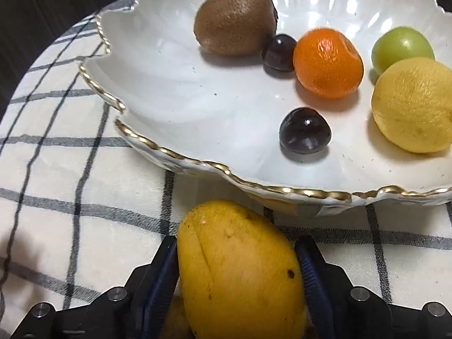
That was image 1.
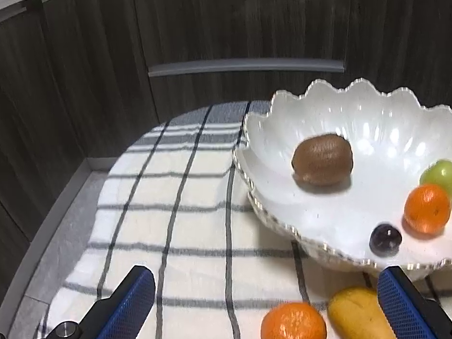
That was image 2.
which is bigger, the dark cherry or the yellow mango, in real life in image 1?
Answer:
the yellow mango
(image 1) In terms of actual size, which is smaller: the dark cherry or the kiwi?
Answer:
the dark cherry
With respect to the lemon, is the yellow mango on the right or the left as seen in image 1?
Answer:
left
